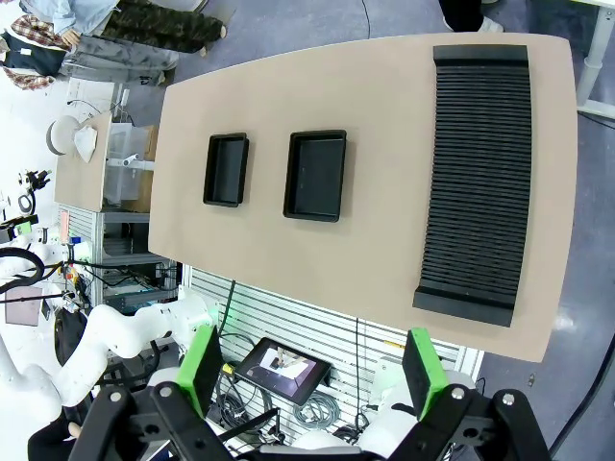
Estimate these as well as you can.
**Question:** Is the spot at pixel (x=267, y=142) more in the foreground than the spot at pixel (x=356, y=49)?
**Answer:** No

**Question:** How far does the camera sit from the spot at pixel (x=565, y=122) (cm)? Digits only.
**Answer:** 45.0

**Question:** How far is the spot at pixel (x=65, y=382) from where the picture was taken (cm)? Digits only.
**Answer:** 75.8

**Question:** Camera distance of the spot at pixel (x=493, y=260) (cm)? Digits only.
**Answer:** 52.4

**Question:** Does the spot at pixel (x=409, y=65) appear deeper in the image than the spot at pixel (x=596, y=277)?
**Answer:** No

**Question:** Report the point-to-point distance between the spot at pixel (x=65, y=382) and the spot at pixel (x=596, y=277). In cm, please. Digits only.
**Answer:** 193.4

